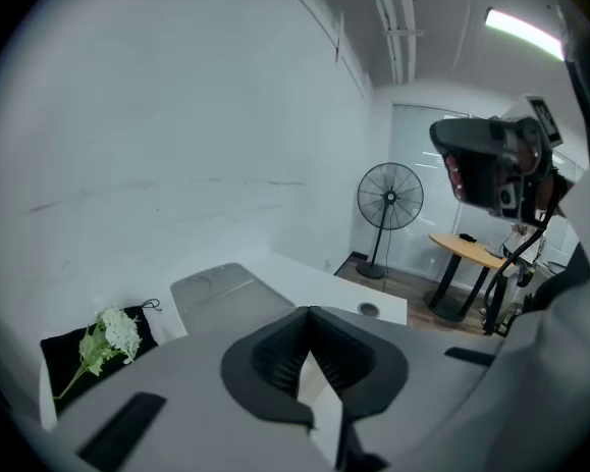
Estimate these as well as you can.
### By how much does the camera's distance to the fan at x=388, y=202 exceed its distance to the spot at x=303, y=173? Tell me briefly.
0.7 meters, approximately.

### Say how far the fan at x=388, y=202 is from the spot at x=249, y=145. Tell me briefly.
About 1.6 meters, straight-line.

### Quick one: depth of the spot at x=392, y=121? Tell me briefly.
1.5 meters or so.

### i need the depth for the spot at x=384, y=280
Tell me briefly.
About 1.7 meters from the camera.

